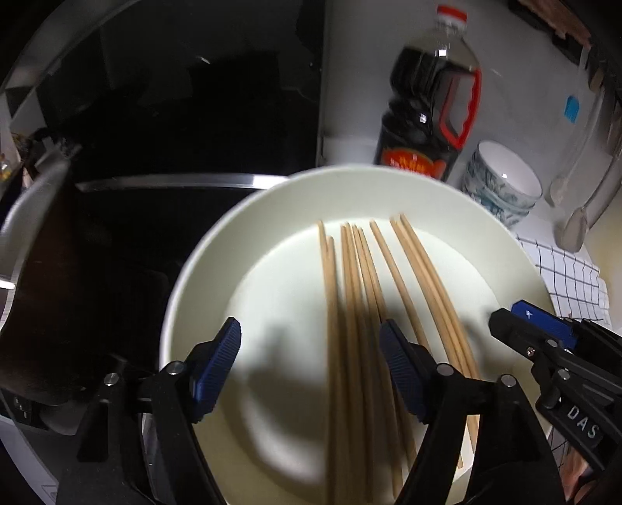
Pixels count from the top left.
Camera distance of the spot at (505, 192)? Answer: 8.2 in
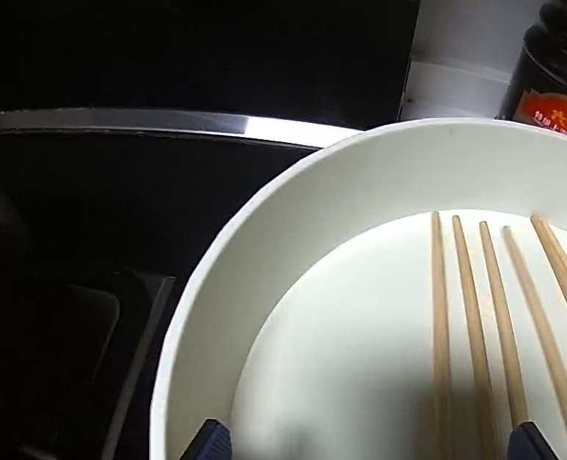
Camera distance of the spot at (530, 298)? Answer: 7.9 in
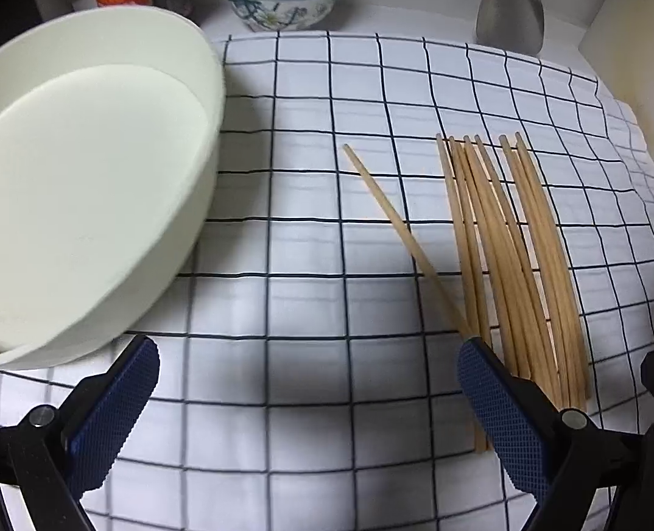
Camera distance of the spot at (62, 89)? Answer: 9.5 in
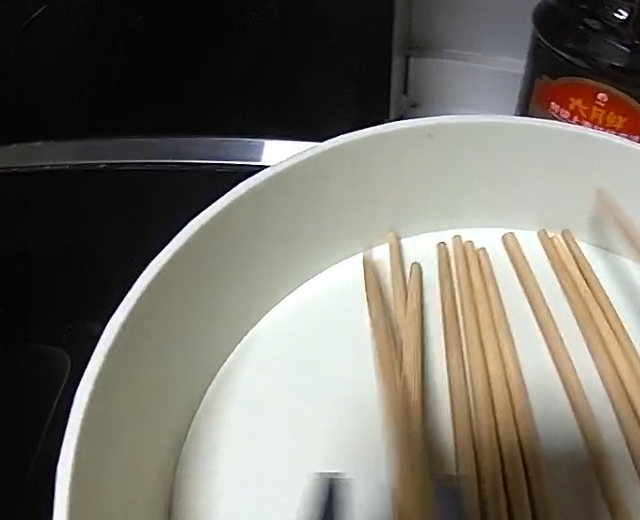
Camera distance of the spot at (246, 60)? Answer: 11.4 in
